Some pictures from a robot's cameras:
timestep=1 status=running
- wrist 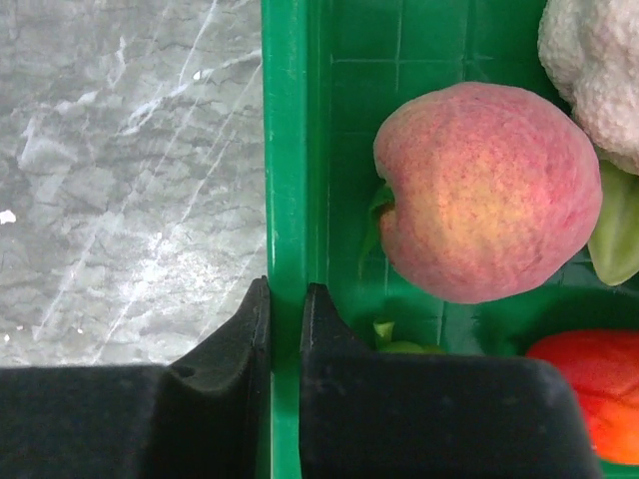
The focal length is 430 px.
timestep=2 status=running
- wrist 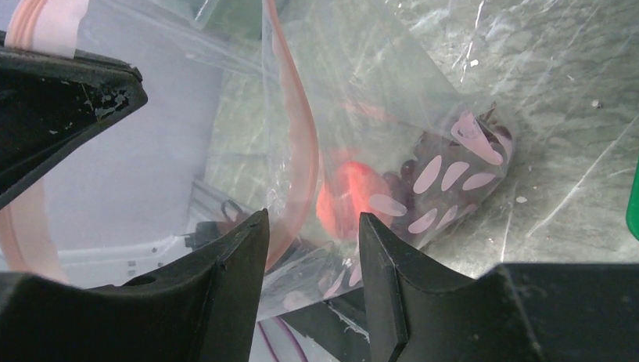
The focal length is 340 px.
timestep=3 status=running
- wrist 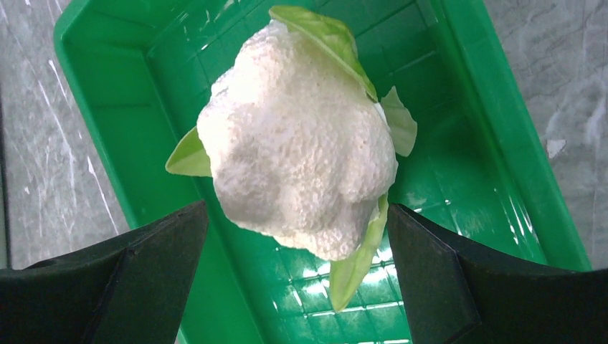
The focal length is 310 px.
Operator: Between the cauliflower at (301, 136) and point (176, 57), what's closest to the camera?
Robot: the cauliflower at (301, 136)
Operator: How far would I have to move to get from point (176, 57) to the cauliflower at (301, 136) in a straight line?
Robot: 18.6 centimeters
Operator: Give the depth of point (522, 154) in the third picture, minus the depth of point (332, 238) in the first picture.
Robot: -7.1 centimeters
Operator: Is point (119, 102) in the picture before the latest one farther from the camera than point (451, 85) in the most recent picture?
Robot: no
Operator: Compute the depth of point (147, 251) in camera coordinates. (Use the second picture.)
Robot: 38.6 centimeters
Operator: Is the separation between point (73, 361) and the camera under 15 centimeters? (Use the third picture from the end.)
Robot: no
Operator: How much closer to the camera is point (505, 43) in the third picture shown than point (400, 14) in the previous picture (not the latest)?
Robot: 24.7 centimeters
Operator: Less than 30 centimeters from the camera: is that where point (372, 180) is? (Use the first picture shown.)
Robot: yes
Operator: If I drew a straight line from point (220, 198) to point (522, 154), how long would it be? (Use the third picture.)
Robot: 12.4 centimeters
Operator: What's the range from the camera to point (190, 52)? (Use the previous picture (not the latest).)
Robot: 66.4 centimeters
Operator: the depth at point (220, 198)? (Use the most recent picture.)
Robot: 14.8 centimeters
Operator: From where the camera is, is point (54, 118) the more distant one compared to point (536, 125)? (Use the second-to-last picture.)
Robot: no
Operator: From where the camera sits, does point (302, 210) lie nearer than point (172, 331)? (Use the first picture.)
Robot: yes
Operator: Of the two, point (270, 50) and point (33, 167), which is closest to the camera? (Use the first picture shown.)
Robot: point (270, 50)
